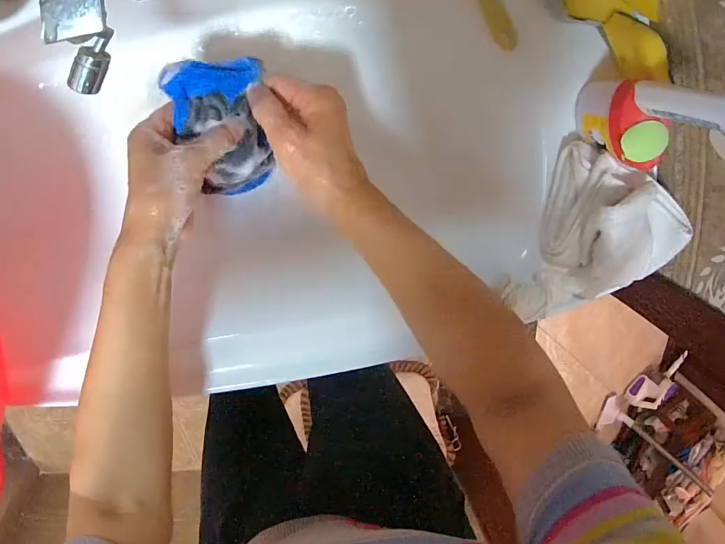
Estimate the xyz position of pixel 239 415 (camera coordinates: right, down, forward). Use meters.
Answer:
(-0.198, 0.246, 0.675)

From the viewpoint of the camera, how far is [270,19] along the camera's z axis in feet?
1.268

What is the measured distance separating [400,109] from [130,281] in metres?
0.318

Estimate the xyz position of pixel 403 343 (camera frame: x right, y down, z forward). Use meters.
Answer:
(0.041, 0.069, 0.413)

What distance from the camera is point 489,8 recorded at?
0.318 metres

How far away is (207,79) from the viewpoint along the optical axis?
0.295 metres

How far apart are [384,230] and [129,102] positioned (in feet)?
1.022

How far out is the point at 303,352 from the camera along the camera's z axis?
392mm

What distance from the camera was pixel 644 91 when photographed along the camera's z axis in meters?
0.292

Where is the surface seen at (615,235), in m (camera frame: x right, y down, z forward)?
(0.214, -0.025, 0.312)

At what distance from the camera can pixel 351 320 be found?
1.344 ft

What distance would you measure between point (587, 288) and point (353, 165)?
10.37 inches

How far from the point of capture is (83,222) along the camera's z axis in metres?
0.421

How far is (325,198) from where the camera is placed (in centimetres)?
31.1

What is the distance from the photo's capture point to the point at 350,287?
1.391 ft
